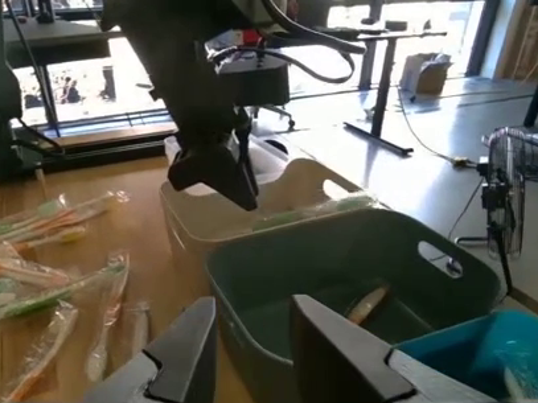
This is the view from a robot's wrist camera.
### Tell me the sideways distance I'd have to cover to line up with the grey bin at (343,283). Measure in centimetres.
Best guess: 11.2 centimetres to the right.

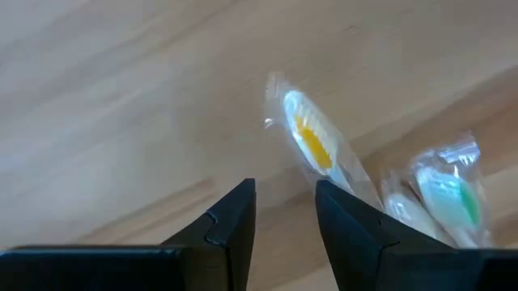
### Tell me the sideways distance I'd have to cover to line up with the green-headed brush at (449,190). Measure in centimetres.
Best guess: 7.3 centimetres to the right.

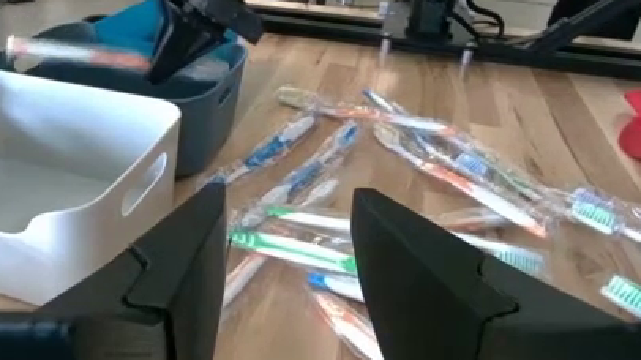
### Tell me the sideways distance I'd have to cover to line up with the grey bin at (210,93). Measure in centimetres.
Best guess: 3.8 centimetres to the left.

